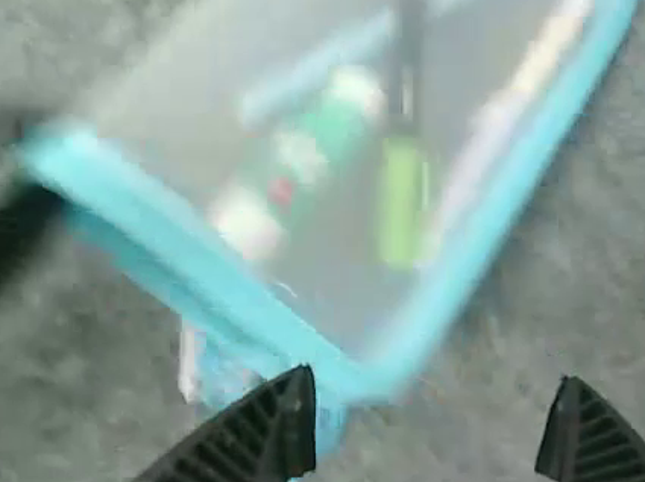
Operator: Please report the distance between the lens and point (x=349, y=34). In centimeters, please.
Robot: 28.3
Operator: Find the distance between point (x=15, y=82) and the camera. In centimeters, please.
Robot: 28.4
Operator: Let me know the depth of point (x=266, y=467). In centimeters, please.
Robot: 10.8
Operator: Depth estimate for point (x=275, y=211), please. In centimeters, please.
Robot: 28.0
